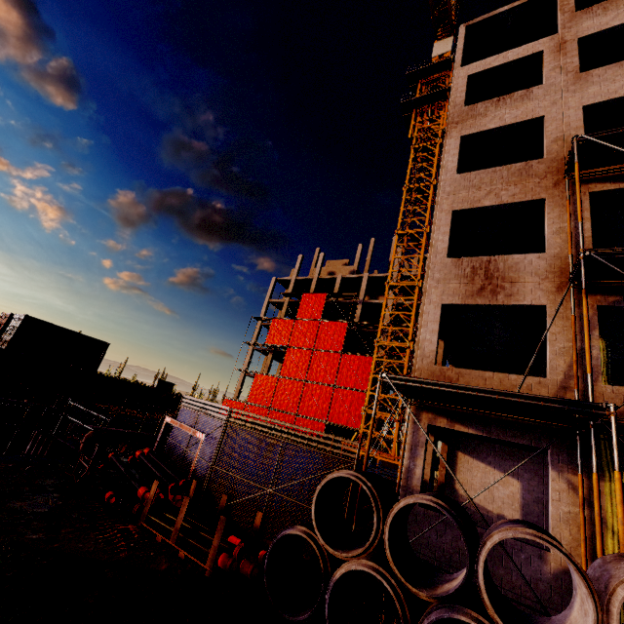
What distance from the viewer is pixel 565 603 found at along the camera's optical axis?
6637 mm

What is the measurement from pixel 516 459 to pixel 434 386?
449 inches

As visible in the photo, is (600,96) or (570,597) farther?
(600,96)

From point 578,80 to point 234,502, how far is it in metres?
18.5

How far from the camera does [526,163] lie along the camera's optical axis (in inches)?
448

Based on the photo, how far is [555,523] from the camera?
7.20 meters

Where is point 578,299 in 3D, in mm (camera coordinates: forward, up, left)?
(8828, 345, -7545)

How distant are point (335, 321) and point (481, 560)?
116 feet

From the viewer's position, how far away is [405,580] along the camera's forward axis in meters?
4.32

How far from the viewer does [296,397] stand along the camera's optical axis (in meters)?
37.3

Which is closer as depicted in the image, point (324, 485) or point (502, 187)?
point (324, 485)

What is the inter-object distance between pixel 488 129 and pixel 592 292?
8.14m

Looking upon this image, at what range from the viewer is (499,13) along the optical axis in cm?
1584

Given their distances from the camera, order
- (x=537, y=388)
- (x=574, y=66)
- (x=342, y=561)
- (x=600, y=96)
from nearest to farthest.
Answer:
(x=342, y=561) < (x=537, y=388) < (x=600, y=96) < (x=574, y=66)

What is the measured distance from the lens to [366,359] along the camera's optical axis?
3509 centimetres

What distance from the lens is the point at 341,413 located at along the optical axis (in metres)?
33.8

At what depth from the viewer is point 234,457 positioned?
27.0 ft

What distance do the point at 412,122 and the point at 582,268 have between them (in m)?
29.6

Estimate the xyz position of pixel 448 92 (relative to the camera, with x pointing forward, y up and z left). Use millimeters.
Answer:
(29391, 20711, -12904)

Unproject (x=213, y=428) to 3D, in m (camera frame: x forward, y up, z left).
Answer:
(9.33, -3.48, 2.96)

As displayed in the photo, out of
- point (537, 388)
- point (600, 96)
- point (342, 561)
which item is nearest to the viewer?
point (342, 561)

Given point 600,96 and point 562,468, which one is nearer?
point 562,468

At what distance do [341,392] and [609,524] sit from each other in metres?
28.5
